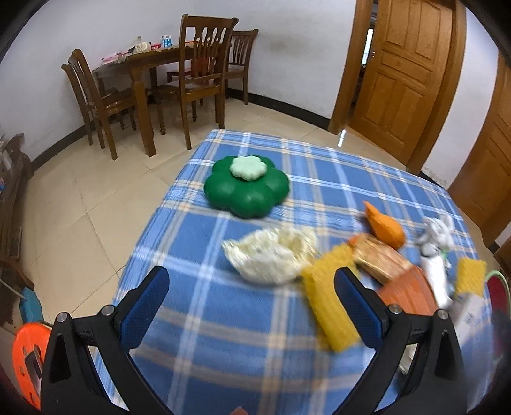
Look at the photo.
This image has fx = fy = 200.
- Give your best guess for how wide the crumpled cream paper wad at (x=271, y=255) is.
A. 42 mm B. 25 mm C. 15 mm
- A.
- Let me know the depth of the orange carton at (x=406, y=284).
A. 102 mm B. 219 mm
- A.
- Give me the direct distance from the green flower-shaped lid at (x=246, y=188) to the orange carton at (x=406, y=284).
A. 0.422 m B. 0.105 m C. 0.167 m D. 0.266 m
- C.
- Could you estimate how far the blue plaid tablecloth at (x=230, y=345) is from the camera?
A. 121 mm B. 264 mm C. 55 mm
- A.
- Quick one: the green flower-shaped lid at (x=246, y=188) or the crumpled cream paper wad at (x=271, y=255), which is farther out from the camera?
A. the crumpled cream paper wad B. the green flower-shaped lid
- B.
